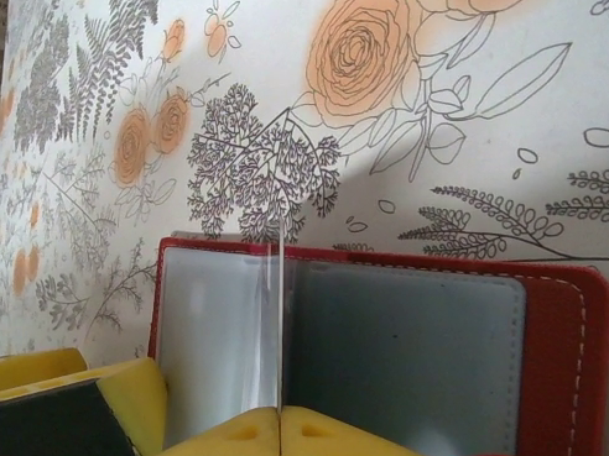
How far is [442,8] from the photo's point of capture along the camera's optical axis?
0.387 feet

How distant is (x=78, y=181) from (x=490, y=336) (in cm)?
27.3

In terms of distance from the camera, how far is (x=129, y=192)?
236mm

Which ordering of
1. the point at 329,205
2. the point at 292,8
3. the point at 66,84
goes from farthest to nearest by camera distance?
the point at 66,84
the point at 292,8
the point at 329,205

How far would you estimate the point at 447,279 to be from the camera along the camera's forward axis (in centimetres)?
10.2

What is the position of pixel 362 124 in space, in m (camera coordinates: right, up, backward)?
(0.015, 0.028, -0.132)

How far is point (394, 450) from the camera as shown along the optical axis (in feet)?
0.238

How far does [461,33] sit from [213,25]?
0.377 ft

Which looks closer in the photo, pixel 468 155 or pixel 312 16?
pixel 468 155

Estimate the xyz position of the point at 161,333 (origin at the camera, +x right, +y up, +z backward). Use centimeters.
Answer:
(-5.3, -3.9, -17.4)

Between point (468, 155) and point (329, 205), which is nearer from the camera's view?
point (468, 155)

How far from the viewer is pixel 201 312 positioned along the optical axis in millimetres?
157

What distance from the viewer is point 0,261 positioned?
1.434ft

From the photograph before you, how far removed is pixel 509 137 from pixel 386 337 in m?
0.050

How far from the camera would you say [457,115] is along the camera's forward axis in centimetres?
11.2

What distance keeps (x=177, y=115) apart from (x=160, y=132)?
0.016 metres

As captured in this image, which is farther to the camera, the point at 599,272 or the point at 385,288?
the point at 385,288

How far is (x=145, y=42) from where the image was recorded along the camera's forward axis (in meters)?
0.243

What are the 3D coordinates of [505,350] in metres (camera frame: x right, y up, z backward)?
(0.037, -0.023, -0.091)

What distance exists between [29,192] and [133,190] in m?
0.207

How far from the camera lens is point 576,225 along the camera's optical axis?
0.091 metres

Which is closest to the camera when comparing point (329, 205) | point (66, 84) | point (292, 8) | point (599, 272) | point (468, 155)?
point (599, 272)

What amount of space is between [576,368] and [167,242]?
0.469 feet
